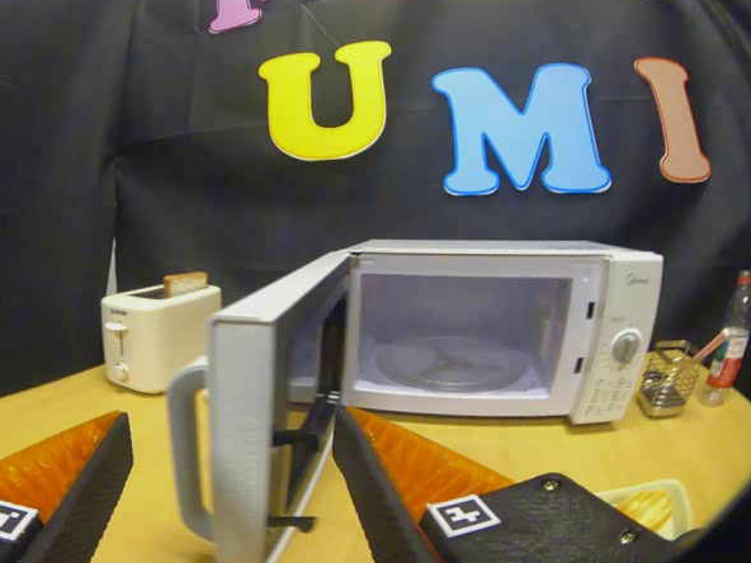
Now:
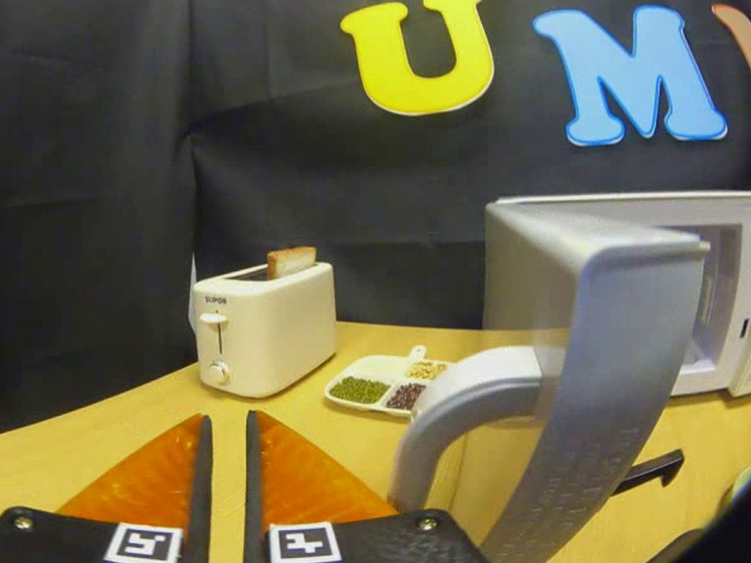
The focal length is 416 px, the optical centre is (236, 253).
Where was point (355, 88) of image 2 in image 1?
[262, 131]
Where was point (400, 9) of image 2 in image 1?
[313, 59]
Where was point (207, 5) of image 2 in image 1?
[146, 36]
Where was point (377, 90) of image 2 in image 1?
[279, 135]
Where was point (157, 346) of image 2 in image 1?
[73, 347]
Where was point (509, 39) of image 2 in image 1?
[408, 94]
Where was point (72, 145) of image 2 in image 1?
[10, 164]
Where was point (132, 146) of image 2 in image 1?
[62, 167]
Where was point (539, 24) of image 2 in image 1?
[438, 81]
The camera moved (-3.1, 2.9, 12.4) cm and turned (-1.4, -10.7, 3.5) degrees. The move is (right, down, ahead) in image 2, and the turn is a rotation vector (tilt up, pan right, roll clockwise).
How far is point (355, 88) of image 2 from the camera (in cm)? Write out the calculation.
Match in image 1: (262, 131)
Lens distortion: too large to triangulate
Estimated depth: about 75.3 cm
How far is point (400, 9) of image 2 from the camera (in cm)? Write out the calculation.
Match in image 1: (313, 59)
Lens distortion: too large to triangulate
Estimated depth: about 66.1 cm
